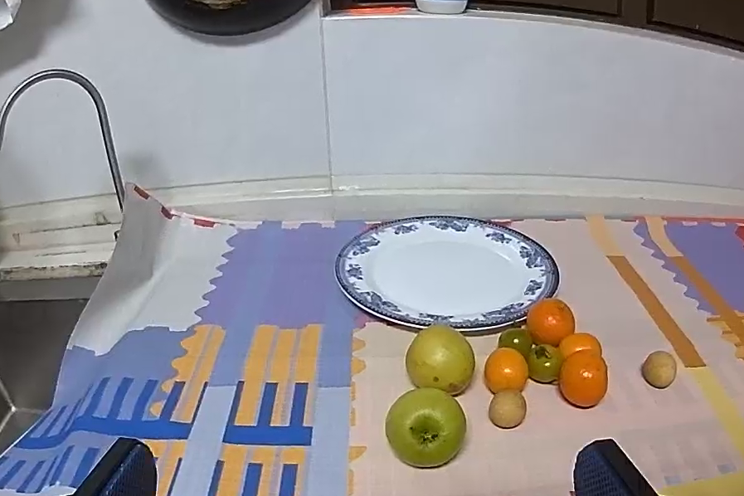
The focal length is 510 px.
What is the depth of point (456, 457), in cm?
31.6
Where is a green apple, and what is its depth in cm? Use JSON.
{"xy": [423, 425], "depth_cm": 29.4}
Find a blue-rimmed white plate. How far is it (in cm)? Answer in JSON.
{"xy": [469, 275], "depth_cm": 49.9}
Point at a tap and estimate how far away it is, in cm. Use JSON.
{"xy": [50, 73], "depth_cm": 38.4}
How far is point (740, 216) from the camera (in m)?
0.577
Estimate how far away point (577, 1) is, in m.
0.515
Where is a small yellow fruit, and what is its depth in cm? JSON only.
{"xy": [658, 369], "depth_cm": 34.7}
